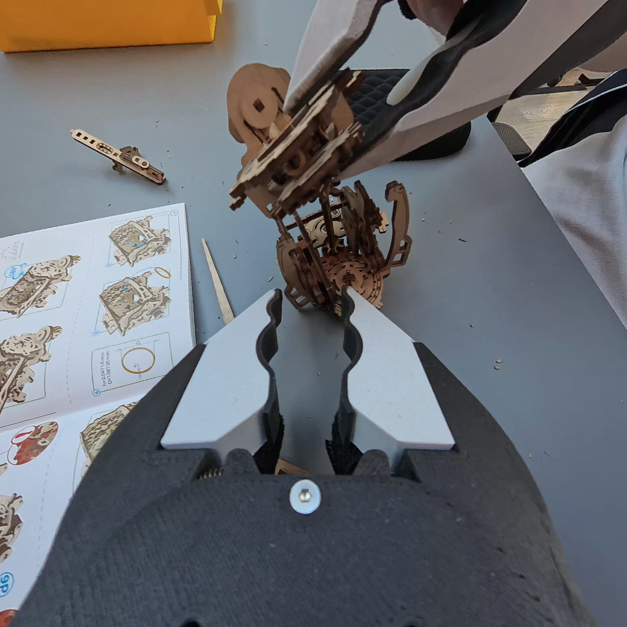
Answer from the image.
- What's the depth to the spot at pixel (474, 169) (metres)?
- approx. 0.238 meters
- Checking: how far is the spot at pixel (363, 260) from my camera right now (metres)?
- approx. 0.158 meters
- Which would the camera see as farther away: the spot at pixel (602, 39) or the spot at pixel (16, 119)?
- the spot at pixel (16, 119)
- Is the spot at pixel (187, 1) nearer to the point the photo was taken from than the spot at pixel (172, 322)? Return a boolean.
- false
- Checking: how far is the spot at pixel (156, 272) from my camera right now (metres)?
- approx. 0.187 meters
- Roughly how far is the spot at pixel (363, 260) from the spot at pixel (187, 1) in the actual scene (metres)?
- approx. 0.403 meters
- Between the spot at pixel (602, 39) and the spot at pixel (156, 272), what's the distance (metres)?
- approx. 0.238 meters
